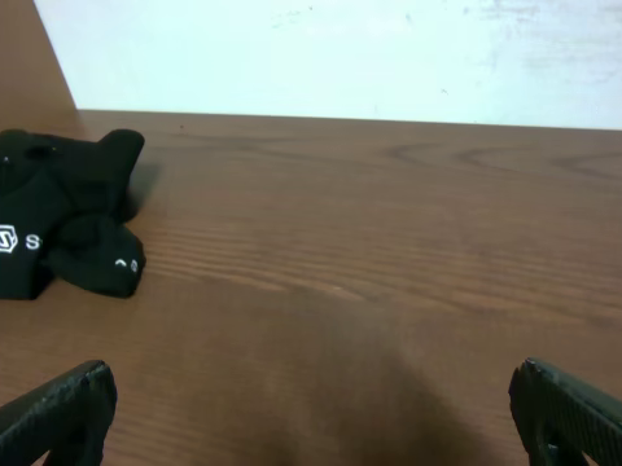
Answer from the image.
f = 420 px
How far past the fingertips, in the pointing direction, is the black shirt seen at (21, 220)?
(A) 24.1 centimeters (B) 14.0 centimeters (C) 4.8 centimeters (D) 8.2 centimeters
A
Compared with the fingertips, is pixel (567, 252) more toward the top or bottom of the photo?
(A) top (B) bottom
A
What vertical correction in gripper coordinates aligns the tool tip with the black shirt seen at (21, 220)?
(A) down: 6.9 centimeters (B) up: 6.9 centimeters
A
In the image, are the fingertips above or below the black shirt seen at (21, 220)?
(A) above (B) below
B
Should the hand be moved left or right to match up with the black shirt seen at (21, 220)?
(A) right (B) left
B
